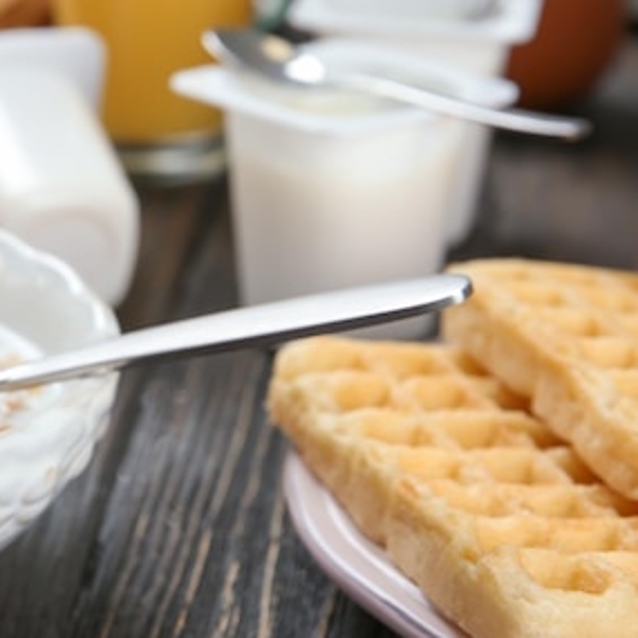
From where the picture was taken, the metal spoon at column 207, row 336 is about 25.7 inches away.
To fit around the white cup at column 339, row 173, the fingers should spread 3.3 inches.
